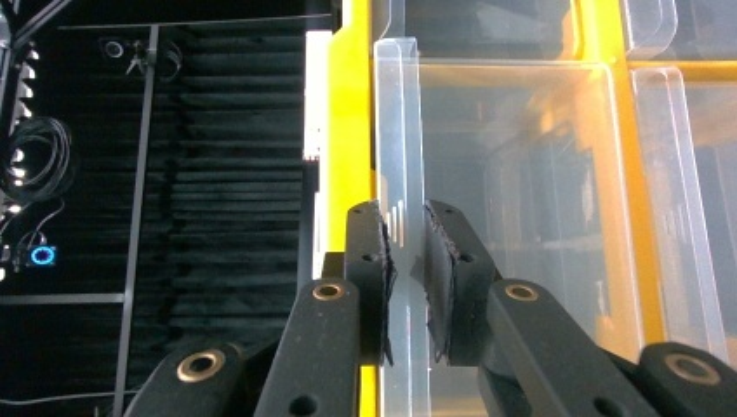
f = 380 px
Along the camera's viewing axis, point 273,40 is 2.06 m out.
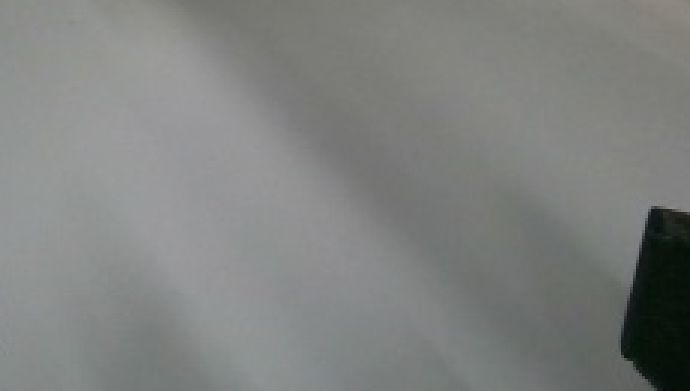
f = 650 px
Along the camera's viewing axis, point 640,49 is 0.18 m out.
